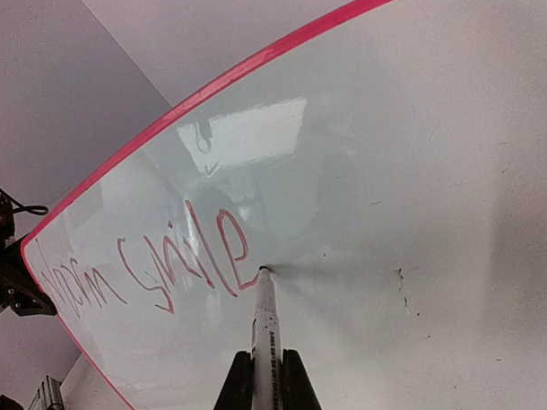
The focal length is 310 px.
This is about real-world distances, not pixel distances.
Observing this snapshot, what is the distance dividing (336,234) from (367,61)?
7.1cm

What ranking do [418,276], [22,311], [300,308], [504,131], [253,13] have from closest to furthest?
[504,131], [418,276], [300,308], [22,311], [253,13]

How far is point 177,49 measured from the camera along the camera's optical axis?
1.815ft

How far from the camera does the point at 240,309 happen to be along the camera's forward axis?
16.0cm

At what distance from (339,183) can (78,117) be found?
695 mm

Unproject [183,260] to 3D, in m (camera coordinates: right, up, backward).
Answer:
(-0.048, -0.030, -0.160)

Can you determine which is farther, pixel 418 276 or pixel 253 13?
pixel 253 13

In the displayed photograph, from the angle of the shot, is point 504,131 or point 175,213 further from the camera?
point 175,213

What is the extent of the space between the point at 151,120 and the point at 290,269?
696 millimetres

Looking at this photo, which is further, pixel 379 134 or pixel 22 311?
pixel 22 311

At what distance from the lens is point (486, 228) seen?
10.8 centimetres

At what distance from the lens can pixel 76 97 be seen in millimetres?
583

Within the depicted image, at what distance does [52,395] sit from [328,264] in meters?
0.780

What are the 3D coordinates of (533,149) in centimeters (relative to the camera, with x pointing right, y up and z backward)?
(10.3, 2.2, -9.1)

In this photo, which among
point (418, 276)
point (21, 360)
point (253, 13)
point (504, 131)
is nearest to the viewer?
point (504, 131)

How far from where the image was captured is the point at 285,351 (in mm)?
89

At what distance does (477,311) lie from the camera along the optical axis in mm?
120

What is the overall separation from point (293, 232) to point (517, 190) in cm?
9.9

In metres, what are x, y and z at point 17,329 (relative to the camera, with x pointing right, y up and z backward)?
(-0.594, -0.290, -0.505)

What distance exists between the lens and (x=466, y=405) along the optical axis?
0.137m

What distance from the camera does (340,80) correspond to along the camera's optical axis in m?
0.107

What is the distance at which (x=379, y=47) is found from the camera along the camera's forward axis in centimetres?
9.8

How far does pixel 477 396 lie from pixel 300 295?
0.132m
